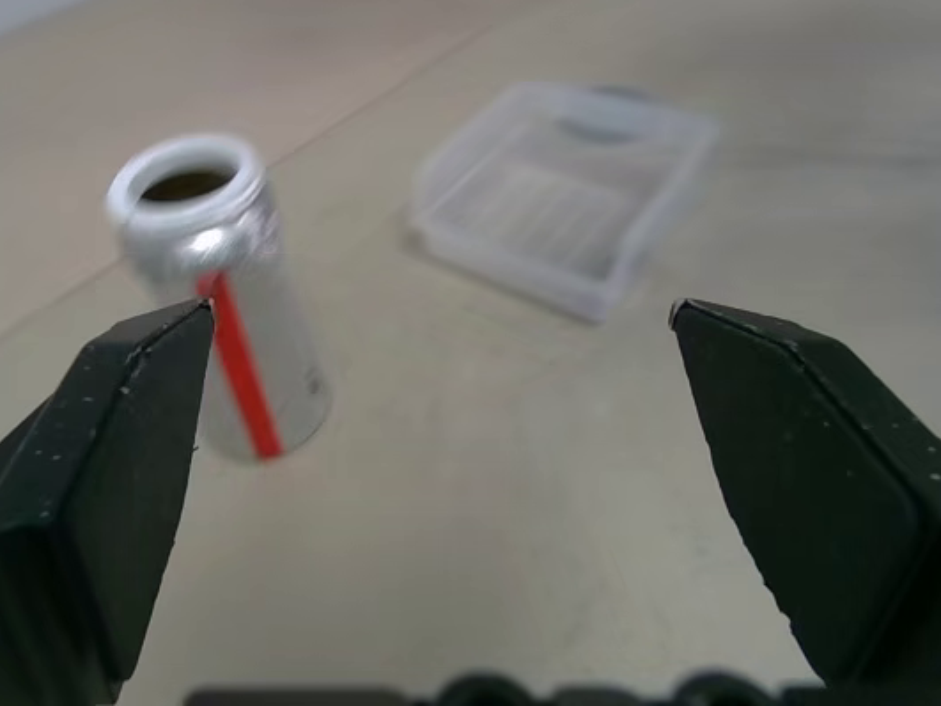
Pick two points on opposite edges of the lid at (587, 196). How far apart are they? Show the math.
Physical size ≈ 11.0 cm
Opposite edges: (448, 138), (669, 230)
Size in pixels = √((669 − 448)² + (230 − 138)²) = 239 px
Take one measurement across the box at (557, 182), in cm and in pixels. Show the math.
Physical size ≈ 10.7 cm
Opposite edges: (451, 137), (665, 228)
Size in pixels = √((665 − 451)² + (228 − 137)²) = 233 px
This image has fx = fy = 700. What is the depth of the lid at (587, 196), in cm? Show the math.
Depth = focal length × physical size ÷ size in pixels = 700 × 11.0 ÷ 239 = 32.2 cm
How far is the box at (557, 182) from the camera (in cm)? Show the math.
Depth = focal length × physical size ÷ size in pixels = 700 × 10.7 ÷ 233 = 32.1 cm
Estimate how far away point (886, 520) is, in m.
0.062
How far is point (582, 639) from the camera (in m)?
0.184
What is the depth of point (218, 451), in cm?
24.8
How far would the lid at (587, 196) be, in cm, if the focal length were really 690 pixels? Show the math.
Depth = focal length × physical size ÷ size in pixels = 690 × 11.0 ÷ 239 = 31.8 cm
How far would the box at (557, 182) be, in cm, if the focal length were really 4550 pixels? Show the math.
Depth = focal length × physical size ÷ size in pixels = 4550 × 10.7 ÷ 233 = 208.9 cm
